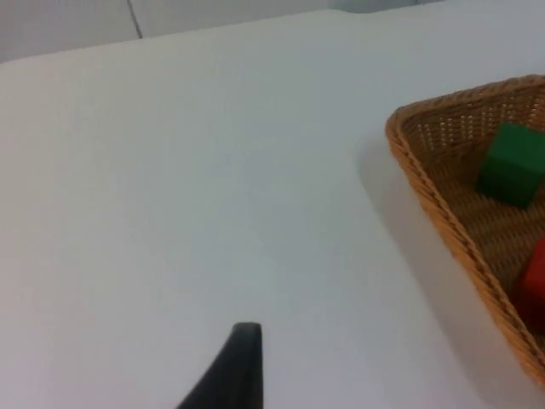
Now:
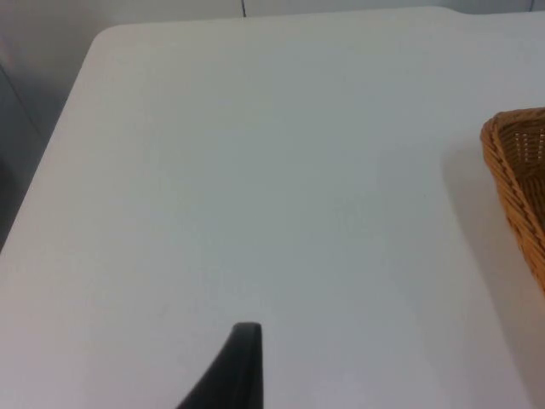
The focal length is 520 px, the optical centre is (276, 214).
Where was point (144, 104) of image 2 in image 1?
[44, 141]
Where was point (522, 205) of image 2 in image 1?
[433, 193]
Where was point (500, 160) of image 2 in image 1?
[406, 153]
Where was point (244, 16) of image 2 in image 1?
[141, 37]
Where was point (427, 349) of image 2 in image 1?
[366, 348]
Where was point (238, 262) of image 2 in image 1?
[166, 292]
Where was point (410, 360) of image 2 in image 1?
[352, 362]
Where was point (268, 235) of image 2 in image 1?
[194, 259]
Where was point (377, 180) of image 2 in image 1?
[296, 187]
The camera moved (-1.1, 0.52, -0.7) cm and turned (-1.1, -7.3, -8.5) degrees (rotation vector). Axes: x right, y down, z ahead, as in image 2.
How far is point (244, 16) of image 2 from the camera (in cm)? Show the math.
Same point in image 1: (141, 37)
Lens distortion: small
Corrected for the turn = (141, 37) rotated by (1.1, 7.3, 8.5) degrees = (237, 17)
Disparity in x = 237 - 244 = -7 px, too small to triangulate
Estimated depth ≈ 74.6 cm
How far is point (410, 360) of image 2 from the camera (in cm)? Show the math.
Same point in image 1: (352, 362)
Lens distortion: small
Corrected for the turn = (352, 362) rotated by (1.1, 7.3, 8.5) degrees = (398, 369)
Disparity in x = 398 - 410 = -12 px
Pixels from centre = 398 - 276 = 122 px
Depth = (focal length · move right - pixels from centre · move ahead) / disparity = (520 · (-1.1) - 122 · (-0.7)) / (-12) = (-572 - (-85.4)) / (-12) = -486.6 / (-12) = 40.6 cm
